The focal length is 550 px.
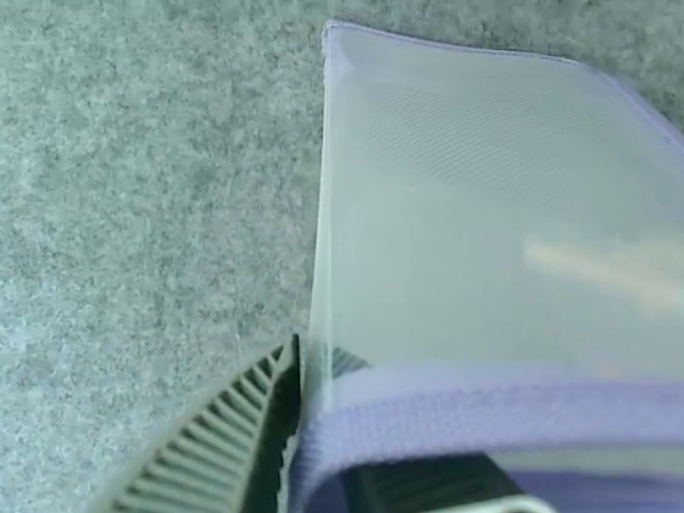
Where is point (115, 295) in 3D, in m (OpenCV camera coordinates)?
(-0.107, 0.019, 0.262)

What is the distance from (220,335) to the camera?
0.265m

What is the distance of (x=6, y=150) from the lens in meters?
0.257

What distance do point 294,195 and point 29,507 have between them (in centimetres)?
19.9

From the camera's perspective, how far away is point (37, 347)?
10.35 inches

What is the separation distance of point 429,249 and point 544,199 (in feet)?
0.149

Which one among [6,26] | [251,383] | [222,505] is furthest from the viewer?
[6,26]

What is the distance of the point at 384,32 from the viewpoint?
0.245 meters

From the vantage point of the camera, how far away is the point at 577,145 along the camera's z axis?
19.4 centimetres

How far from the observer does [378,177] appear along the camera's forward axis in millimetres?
185

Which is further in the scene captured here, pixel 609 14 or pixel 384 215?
pixel 609 14

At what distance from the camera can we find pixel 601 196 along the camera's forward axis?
0.193m

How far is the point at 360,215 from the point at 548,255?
0.065m

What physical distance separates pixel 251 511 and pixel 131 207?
0.219 m

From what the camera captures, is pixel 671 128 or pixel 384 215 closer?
pixel 384 215

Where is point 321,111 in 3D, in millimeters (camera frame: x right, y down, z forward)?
(-9, -65, 249)

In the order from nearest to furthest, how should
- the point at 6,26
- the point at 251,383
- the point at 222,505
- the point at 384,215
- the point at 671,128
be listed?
1. the point at 222,505
2. the point at 251,383
3. the point at 384,215
4. the point at 671,128
5. the point at 6,26

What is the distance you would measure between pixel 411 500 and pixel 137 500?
31mm

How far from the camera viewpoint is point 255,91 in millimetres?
258

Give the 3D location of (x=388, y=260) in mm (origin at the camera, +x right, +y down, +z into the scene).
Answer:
(15, 1, 177)

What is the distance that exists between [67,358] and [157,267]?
0.061 meters

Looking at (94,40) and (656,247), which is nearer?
(656,247)

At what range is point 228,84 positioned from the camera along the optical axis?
0.257 m
